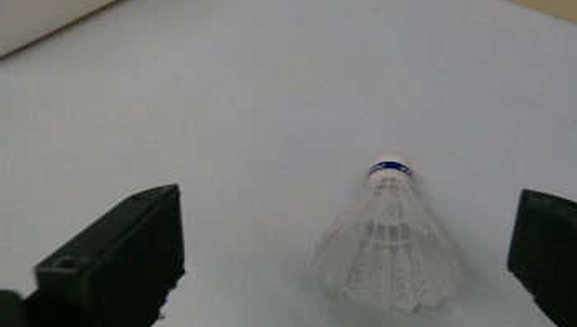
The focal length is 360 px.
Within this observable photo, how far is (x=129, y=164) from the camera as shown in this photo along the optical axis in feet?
0.779

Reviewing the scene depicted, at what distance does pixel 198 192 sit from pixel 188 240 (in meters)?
0.030

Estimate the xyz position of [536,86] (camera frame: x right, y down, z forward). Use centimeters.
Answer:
(16.7, -5.2, 23.2)

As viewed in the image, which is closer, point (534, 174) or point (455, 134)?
point (534, 174)

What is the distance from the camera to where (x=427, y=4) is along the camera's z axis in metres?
0.299

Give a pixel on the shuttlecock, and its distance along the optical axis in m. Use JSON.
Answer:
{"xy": [389, 240], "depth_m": 0.181}

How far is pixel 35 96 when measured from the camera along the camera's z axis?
0.942 feet

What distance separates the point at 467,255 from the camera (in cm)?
17.6

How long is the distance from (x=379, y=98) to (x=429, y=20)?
97mm

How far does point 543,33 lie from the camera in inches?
10.25

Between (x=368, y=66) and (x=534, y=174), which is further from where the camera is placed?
(x=368, y=66)

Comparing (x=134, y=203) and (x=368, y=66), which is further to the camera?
(x=368, y=66)

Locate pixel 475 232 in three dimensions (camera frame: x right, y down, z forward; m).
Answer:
(0.099, 0.036, 0.182)

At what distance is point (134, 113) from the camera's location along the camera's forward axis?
0.263 metres

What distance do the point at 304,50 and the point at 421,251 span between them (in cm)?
17.8

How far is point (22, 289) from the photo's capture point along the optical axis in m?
0.198

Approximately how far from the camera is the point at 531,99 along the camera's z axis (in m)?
0.226

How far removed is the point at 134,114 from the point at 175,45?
0.077 meters
